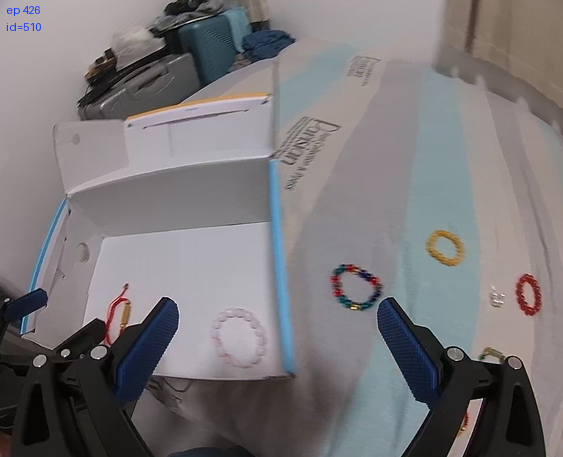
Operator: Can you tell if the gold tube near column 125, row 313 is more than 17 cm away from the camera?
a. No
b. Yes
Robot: b
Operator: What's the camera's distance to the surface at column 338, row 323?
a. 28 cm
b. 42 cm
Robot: a
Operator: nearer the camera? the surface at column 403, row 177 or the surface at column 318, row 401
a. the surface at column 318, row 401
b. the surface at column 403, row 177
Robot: a
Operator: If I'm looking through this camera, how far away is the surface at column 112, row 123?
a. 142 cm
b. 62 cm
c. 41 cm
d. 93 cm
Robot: c
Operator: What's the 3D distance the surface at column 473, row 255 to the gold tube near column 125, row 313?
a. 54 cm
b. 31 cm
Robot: a
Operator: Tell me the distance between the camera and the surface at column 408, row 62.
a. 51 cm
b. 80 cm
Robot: b
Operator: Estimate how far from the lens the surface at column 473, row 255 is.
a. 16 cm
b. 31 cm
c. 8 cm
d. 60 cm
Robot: b
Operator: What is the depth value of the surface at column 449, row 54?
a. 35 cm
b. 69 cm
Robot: b
